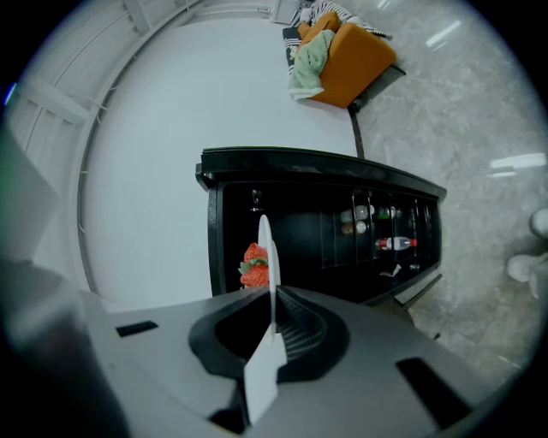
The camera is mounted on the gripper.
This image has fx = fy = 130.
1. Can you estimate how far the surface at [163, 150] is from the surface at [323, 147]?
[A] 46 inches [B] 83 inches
A
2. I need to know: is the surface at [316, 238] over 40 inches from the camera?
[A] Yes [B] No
B
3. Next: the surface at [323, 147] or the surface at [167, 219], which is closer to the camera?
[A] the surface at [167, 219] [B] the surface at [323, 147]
A
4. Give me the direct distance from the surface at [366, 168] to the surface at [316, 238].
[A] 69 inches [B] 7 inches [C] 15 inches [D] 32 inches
C
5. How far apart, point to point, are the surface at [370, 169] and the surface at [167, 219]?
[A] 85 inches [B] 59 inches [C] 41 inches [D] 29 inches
C
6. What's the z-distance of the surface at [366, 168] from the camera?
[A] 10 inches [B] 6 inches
A
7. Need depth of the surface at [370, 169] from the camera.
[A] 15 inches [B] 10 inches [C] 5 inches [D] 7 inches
B
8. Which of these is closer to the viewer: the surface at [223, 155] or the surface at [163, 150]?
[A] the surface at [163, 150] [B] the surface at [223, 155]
B
